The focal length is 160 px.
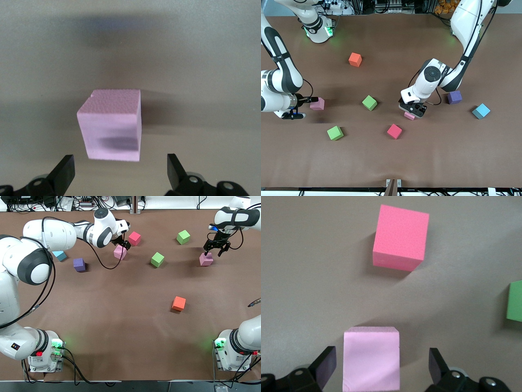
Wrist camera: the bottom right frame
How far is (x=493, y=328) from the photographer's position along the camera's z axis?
0.808ft

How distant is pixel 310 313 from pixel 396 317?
0.122 meters

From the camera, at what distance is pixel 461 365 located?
0.773 feet

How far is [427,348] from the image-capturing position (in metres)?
0.233

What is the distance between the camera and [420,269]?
0.244 metres

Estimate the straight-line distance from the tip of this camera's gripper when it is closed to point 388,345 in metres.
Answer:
0.012

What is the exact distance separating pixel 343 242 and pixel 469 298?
0.212m

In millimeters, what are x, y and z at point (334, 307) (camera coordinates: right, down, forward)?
(-83, 18, 226)

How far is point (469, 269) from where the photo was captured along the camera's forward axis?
25.2 cm

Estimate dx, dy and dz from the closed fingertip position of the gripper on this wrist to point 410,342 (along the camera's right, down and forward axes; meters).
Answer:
(0.036, 0.007, 0.068)

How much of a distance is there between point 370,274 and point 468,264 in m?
0.157

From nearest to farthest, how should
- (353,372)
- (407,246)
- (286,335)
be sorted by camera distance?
(353,372), (407,246), (286,335)

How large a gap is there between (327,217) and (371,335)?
0.623ft

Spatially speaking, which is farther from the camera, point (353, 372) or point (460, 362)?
point (460, 362)

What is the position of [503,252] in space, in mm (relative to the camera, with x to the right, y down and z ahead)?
(185, -71, 261)

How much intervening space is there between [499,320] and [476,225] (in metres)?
0.160

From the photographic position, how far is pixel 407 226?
0.185 metres

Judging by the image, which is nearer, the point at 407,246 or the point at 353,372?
the point at 353,372

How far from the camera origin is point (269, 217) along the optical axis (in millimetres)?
228

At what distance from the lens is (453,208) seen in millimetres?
259

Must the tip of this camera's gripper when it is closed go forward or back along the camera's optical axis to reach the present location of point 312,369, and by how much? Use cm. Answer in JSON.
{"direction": "back", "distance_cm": 5.0}

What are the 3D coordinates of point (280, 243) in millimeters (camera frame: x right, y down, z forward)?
(-163, -75, 226)

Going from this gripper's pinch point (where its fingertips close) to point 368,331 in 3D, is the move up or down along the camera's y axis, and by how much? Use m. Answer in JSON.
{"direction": "up", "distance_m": 0.023}

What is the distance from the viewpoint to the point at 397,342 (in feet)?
0.556

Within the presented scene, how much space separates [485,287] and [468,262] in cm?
4.9

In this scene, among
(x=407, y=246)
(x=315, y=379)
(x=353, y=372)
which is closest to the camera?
(x=315, y=379)

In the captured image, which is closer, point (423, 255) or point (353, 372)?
point (353, 372)
